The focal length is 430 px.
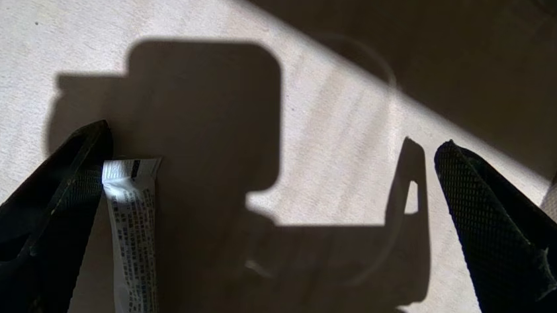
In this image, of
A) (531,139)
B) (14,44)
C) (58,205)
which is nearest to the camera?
(58,205)

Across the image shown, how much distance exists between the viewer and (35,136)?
0.118m

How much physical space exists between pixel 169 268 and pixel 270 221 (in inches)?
1.41

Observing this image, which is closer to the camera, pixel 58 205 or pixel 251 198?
pixel 58 205

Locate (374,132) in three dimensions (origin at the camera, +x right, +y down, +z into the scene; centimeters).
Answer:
(3.1, -0.8, 14.6)

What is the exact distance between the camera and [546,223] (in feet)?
0.302

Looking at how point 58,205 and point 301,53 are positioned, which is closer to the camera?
point 58,205

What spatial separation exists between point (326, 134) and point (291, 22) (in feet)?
0.123

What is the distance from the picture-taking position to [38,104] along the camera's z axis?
0.386 ft

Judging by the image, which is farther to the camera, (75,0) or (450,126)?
(450,126)

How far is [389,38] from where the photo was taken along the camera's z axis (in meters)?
0.145

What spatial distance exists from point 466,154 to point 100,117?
0.103 metres

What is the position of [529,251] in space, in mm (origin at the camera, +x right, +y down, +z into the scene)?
(48, 18, 87)

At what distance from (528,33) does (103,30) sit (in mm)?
144

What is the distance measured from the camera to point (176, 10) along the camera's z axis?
0.413ft

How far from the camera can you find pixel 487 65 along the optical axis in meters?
0.155

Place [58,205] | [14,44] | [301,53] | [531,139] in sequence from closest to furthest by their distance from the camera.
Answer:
[58,205], [14,44], [301,53], [531,139]

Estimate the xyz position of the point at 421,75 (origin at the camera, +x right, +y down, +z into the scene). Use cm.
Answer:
(4.8, -2.8, 14.9)

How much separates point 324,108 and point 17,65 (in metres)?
0.093

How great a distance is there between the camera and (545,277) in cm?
8.2

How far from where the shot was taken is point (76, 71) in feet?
0.392

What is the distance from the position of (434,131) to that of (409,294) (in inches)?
2.28

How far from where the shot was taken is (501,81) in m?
0.157
